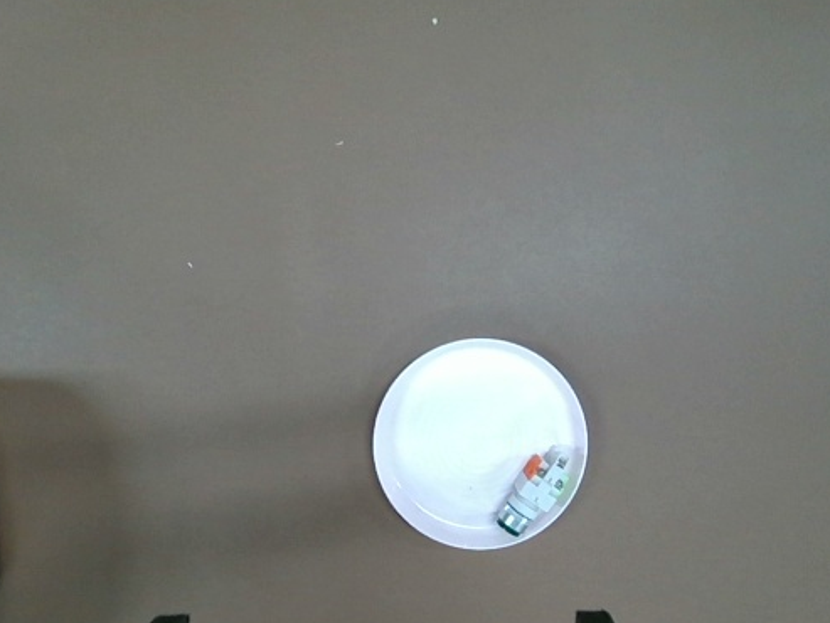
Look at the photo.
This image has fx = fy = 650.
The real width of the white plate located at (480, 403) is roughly 7.2 inches.
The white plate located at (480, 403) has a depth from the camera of 22.5 inches.
